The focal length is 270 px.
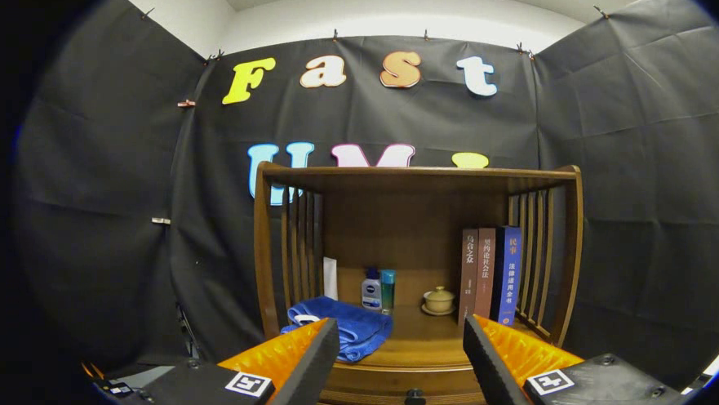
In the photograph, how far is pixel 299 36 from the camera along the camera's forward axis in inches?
48.66

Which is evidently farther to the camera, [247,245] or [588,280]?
[247,245]

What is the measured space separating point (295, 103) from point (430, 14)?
103.8 cm

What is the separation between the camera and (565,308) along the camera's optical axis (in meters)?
0.32

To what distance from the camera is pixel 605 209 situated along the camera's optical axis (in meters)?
0.66

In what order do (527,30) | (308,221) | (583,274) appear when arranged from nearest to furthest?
(308,221)
(583,274)
(527,30)

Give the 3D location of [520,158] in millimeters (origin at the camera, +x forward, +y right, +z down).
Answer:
(974, 673, -221)

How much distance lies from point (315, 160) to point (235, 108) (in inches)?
22.68

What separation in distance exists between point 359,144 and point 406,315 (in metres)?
0.76

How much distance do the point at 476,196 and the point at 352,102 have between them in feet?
2.40

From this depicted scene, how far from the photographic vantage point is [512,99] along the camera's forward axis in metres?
1.01

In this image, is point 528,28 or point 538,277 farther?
point 528,28

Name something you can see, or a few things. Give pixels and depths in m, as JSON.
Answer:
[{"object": "wooden cabinet", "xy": [414, 230], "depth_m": 0.711}, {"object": "small lidded pot", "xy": [438, 300], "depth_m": 0.594}, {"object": "dark knob", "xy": [414, 398], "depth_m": 0.337}, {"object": "blue towel", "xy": [344, 324], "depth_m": 0.449}, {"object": "countertop", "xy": [430, 349], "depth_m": 0.429}]

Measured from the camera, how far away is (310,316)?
460mm

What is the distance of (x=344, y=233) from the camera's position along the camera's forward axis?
743 millimetres

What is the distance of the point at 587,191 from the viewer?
75.1 cm

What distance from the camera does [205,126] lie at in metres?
1.18

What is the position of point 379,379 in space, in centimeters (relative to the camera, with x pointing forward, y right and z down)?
(35.9, 1.8, 34.3)
